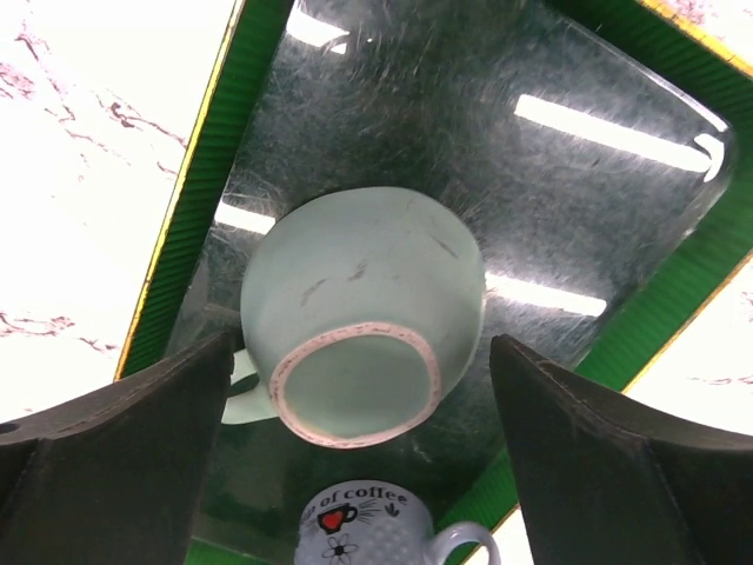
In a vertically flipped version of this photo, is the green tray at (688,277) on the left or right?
right

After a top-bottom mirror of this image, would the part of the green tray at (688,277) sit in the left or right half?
right

